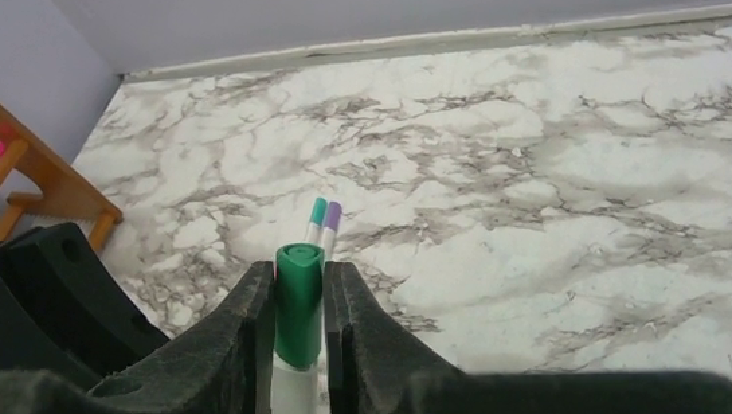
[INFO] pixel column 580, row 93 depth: 56.4 cm
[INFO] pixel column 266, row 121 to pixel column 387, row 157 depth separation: 9.6 cm
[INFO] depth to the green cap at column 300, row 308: 14.2 cm
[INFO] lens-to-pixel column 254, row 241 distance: 58.8 cm
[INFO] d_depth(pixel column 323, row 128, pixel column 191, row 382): 58.0 cm
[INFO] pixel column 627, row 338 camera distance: 42.4 cm
